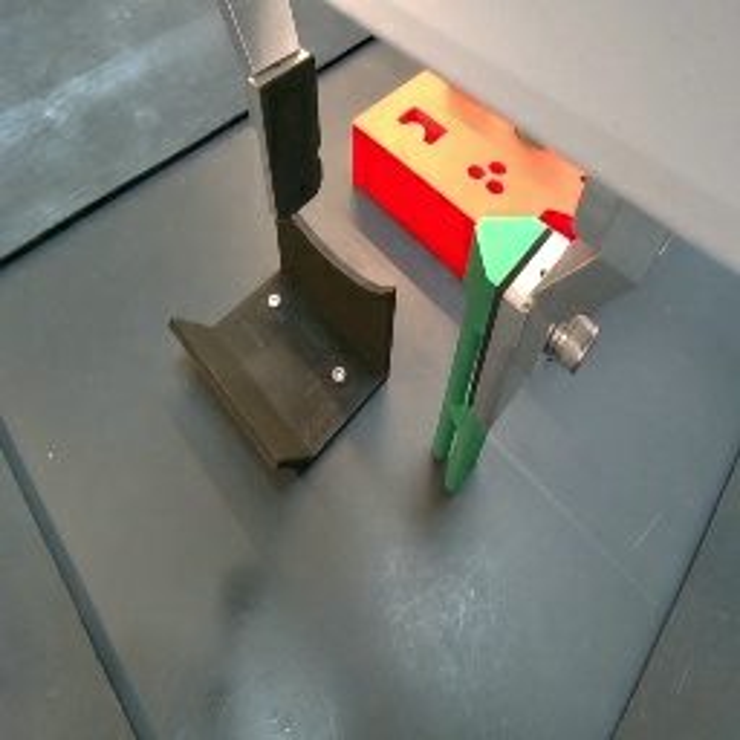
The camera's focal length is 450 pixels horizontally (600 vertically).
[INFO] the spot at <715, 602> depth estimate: 25 cm.
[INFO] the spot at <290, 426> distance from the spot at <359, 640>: 11 cm.
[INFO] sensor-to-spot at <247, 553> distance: 28 cm.
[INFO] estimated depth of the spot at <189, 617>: 26 cm.
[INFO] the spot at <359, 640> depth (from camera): 26 cm.
